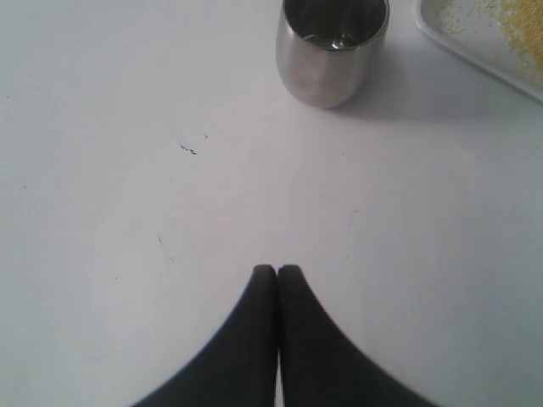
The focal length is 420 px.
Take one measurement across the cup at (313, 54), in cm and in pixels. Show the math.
Real size ≈ 6.9 cm
Endpoints: (276, 54), (377, 54)
Size in pixels = 377 - 276 = 101 px
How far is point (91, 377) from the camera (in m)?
0.254
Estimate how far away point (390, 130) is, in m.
0.325
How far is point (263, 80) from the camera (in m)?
0.341
